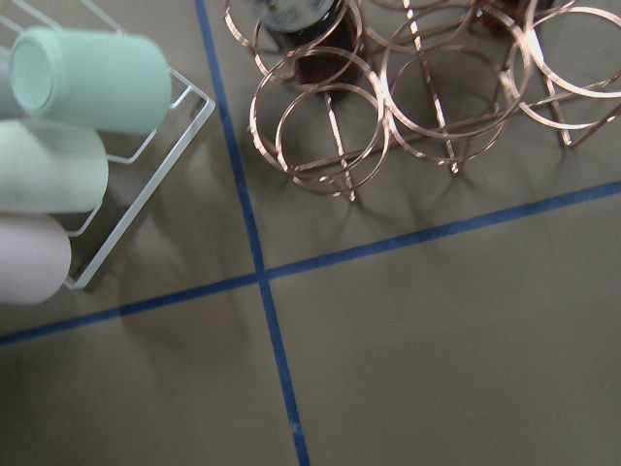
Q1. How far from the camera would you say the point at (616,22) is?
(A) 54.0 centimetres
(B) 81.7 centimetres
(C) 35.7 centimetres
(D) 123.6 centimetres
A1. C

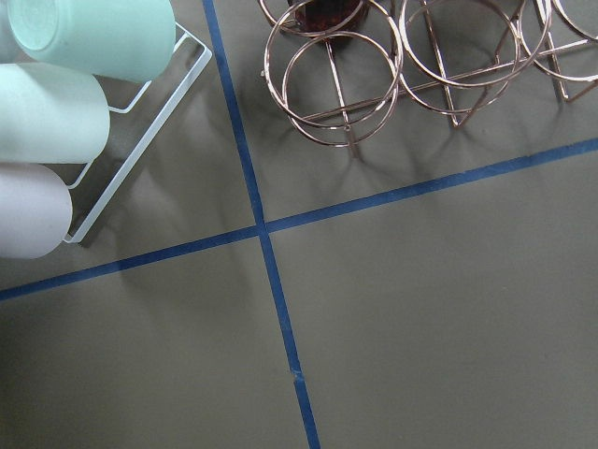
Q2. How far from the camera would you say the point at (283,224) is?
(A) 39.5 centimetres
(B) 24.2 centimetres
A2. A

